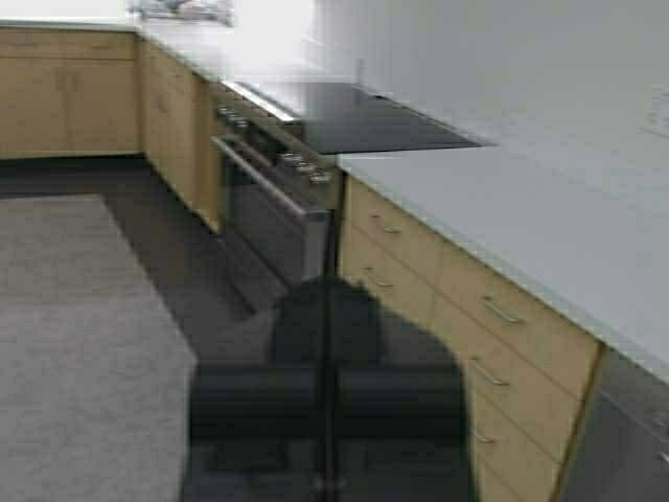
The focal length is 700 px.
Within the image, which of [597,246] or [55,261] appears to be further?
[55,261]

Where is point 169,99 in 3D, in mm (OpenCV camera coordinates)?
(-734, -756, 3046)

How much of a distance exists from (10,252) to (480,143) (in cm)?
185.8

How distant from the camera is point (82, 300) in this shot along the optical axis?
2461 millimetres

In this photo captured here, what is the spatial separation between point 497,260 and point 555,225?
0.241 metres

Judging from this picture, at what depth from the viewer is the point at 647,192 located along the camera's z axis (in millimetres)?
1649

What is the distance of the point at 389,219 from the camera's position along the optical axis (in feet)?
5.440

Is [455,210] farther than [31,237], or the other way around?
[31,237]

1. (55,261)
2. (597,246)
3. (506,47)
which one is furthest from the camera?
(55,261)

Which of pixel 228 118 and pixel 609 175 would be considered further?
pixel 228 118

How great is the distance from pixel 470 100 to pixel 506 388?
1087 millimetres

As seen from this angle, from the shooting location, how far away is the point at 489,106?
2.079 m

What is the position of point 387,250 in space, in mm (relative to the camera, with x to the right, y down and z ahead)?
(122, -51, 1684)

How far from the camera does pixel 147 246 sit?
2911 mm

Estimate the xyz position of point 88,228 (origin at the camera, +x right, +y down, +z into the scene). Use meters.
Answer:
(-1.076, -0.187, 3.001)

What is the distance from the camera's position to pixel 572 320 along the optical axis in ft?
3.902

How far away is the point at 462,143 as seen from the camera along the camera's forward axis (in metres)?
2.031

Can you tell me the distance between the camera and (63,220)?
120.11 inches

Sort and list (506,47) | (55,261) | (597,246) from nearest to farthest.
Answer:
(597,246) → (506,47) → (55,261)

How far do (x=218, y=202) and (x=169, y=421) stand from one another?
0.955m

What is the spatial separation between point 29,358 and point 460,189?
4.614 ft

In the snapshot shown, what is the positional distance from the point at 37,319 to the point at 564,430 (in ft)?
5.845

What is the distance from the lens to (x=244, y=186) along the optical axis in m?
2.328
